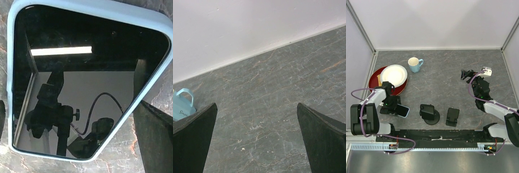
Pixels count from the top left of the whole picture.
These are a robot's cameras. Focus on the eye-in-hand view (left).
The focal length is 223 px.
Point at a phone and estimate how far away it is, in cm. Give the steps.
Location: (85, 77)
Opposite edges: (6, 63), (145, 95)
Size in pixels = √((145 − 6)² + (95 − 63)²) = 143 px
Real size ≈ 7.7 cm
Distance from the camera = focal length × real size ÷ size in pixels = 223 × 7.7 ÷ 143 = 12.0 cm
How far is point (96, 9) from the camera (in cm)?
8.8
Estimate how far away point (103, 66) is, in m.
0.112
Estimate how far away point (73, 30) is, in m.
0.096
